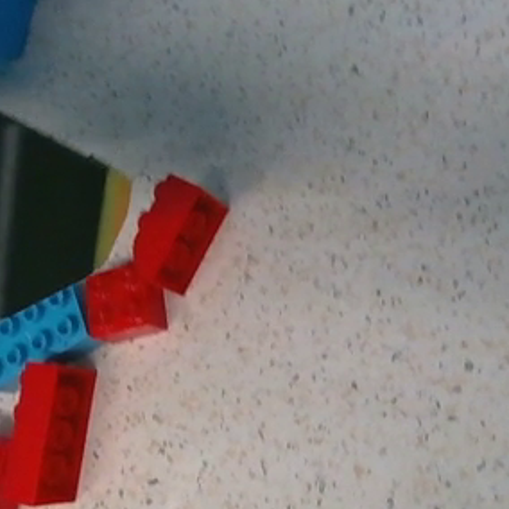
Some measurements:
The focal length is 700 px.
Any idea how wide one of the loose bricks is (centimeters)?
3.5 cm.
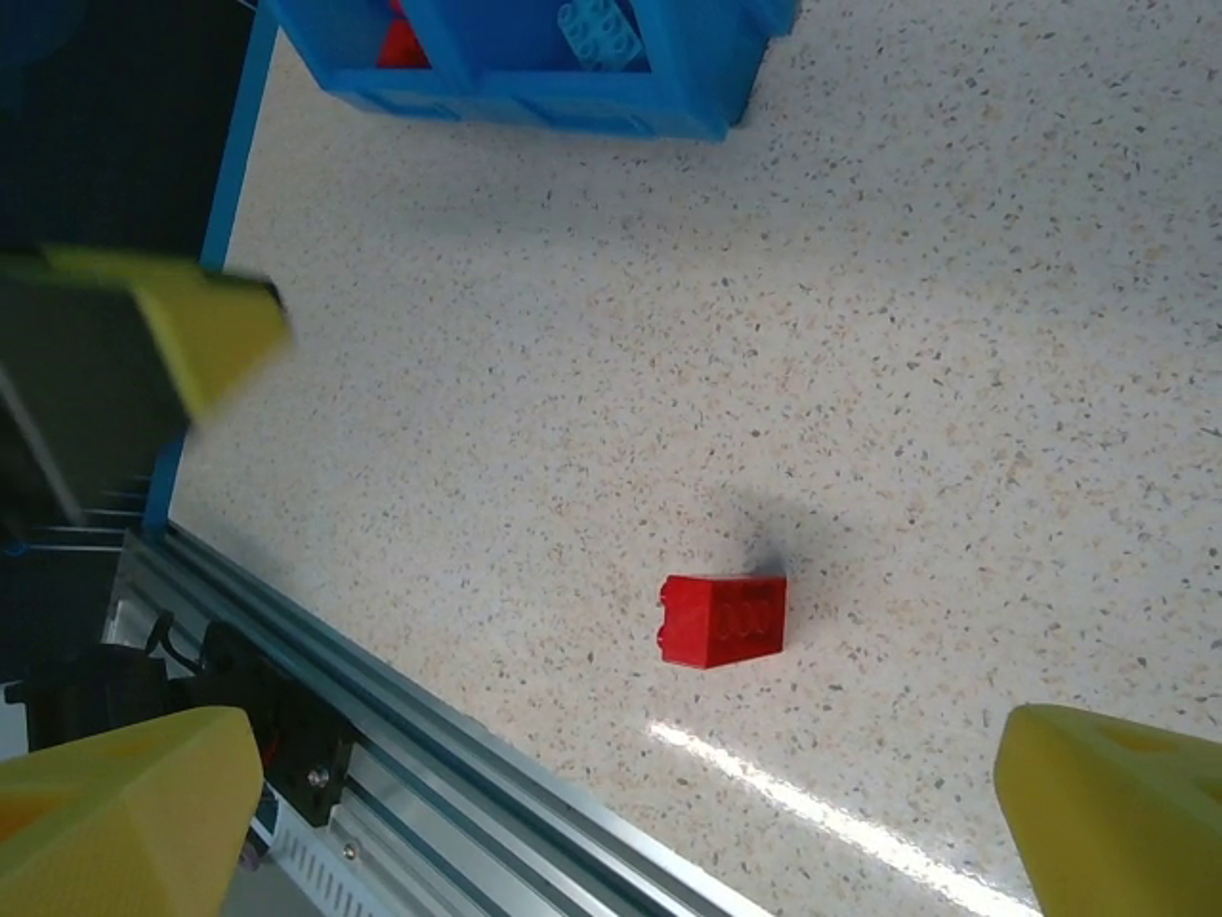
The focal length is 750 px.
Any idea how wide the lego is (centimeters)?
3.3 cm.
